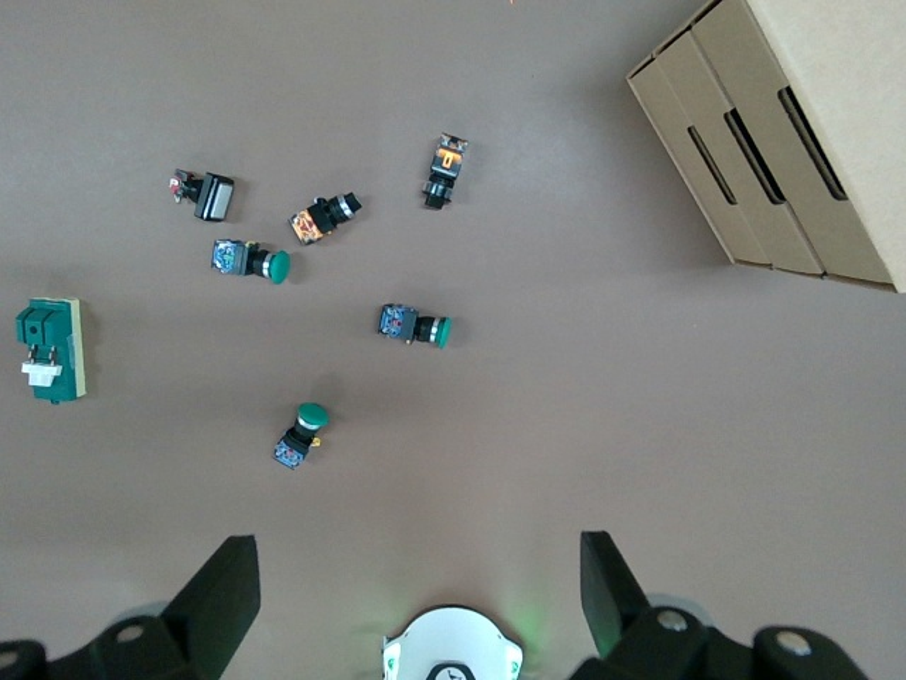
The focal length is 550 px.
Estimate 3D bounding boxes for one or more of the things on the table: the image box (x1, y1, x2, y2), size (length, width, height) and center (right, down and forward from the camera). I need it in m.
small black electronic component: [423, 133, 469, 210], [0.076, 0.030, 0.035], [-0.010, -0.180, 0.592] m
small black electronic component: [170, 169, 234, 221], [0.067, 0.047, 0.033], [-0.277, -0.160, 0.603] m
small black electronic component: [211, 239, 292, 285], [0.082, 0.038, 0.032], [-0.224, -0.091, 0.618] m
small black electronic component: [378, 303, 452, 348], [0.079, 0.038, 0.030], [-0.043, -0.018, 0.632] m
small black electronic component: [273, 402, 330, 469], [0.082, 0.038, 0.032], [-0.181, 0.113, 0.664] m

